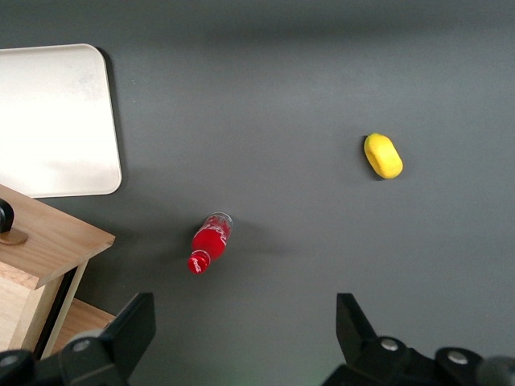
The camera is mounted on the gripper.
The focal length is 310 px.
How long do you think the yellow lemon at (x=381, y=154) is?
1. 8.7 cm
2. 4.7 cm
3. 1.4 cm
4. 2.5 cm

1.

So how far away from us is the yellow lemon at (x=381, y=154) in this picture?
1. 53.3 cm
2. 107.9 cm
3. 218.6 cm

1.

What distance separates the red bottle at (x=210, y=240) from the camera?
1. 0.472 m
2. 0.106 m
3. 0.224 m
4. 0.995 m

1.

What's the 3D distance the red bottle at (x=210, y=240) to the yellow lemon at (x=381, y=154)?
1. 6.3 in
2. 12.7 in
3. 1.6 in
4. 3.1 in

2.

